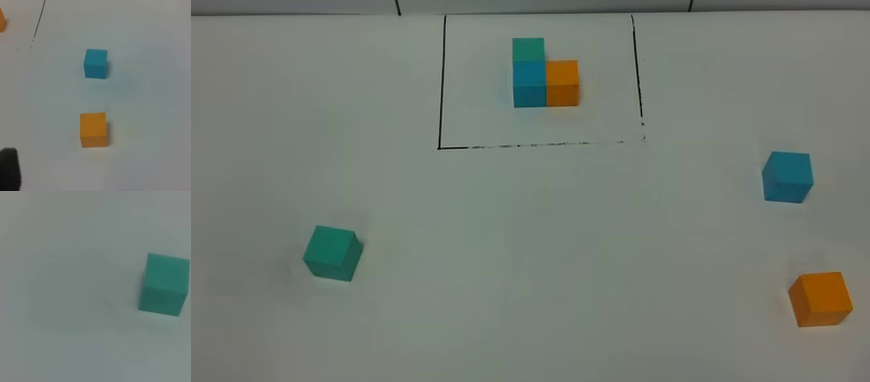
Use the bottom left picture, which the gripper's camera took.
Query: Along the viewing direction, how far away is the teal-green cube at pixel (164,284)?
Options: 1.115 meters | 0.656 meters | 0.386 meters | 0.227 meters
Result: 0.386 meters
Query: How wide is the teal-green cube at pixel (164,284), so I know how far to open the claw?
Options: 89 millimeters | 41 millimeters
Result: 41 millimeters
